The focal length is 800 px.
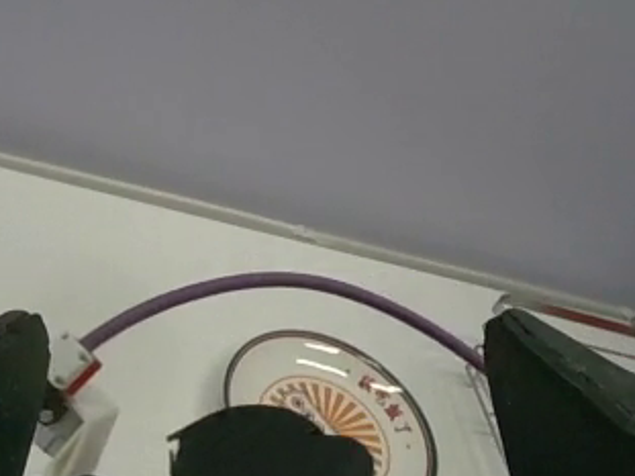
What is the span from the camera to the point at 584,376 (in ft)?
0.35

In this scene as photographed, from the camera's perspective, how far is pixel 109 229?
76.1cm

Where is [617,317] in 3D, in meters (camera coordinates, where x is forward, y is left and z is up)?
(1.121, -0.418, -0.111)

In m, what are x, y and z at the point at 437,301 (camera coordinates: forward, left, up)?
(0.929, -0.139, -0.073)

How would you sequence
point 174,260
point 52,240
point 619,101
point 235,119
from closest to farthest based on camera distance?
point 52,240, point 174,260, point 235,119, point 619,101

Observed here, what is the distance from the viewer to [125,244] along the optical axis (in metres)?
0.76

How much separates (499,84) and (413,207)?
6.95 inches

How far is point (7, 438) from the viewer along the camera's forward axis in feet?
0.42

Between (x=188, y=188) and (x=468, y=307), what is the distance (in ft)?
1.17

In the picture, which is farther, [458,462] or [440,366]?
[440,366]

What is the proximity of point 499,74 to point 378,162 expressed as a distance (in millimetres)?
160

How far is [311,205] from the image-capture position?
0.92 meters

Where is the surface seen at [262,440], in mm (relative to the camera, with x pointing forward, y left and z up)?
(291, 20, -74)

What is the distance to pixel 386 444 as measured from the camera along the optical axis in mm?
702

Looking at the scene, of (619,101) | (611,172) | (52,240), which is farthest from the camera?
(611,172)

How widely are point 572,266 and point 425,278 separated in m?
0.24

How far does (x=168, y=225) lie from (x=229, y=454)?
54.5 cm

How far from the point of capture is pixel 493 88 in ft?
2.84

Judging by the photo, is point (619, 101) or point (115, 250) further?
point (619, 101)

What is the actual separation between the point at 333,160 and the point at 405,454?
33.8 cm

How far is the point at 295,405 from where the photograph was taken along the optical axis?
68.8 centimetres

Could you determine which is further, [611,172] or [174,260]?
[611,172]

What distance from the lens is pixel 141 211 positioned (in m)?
0.81
